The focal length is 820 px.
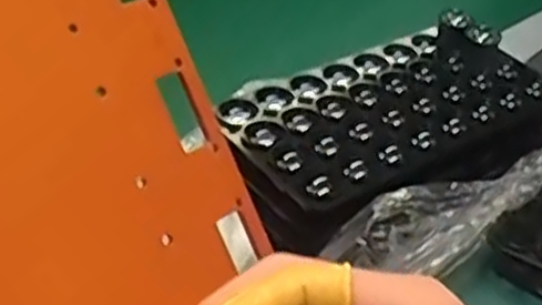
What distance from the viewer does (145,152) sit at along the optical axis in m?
0.32

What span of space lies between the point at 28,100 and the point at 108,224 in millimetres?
52

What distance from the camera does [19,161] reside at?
0.968ft

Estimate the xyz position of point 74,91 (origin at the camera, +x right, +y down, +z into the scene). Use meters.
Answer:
(-0.069, -0.021, 0.306)

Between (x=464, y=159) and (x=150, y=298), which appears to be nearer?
(x=150, y=298)

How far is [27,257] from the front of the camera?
293 mm

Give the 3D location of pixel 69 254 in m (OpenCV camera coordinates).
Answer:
(-0.071, 0.037, 0.301)

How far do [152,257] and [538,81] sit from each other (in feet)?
0.89

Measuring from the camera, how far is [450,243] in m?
0.44

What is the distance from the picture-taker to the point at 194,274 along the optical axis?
325mm

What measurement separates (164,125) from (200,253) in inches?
2.02

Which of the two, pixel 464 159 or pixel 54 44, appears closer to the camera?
pixel 54 44

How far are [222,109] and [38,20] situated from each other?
0.15 m

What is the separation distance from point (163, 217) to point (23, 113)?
63mm

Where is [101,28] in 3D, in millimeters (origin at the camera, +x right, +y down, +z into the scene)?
(-61, -45, 312)

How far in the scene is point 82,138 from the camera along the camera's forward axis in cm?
30.7

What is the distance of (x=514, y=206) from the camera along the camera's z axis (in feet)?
1.46

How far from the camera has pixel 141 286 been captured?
313 mm

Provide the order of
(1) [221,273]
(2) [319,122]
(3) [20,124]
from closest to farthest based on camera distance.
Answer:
(3) [20,124] → (1) [221,273] → (2) [319,122]

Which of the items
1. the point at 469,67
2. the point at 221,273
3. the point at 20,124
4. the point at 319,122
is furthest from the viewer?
the point at 469,67

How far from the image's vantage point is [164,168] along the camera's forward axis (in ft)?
1.06

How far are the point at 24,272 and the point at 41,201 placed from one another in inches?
0.99
